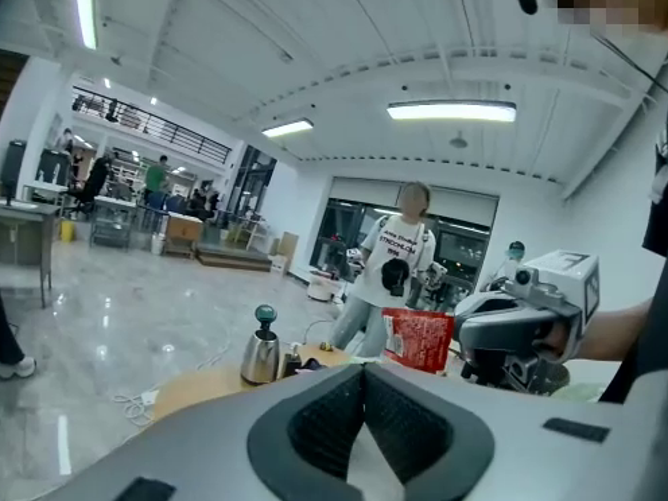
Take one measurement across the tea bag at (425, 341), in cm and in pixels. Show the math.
Physical size ≈ 5.5 cm
Endpoints: (387, 337), (449, 344)
Size in pixels = √((449 − 387)² + (344 − 337)²) = 62 px
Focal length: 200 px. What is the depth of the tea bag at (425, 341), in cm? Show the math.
Distance from the camera = focal length × physical size / size in pixels = 200 × 5.5 / 62 = 17.7 cm
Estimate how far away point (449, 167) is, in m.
3.040
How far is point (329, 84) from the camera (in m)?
1.898
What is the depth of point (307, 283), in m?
4.248
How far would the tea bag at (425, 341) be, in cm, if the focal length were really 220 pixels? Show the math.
Distance from the camera = focal length × physical size / size in pixels = 220 × 5.5 / 62 = 19.5 cm
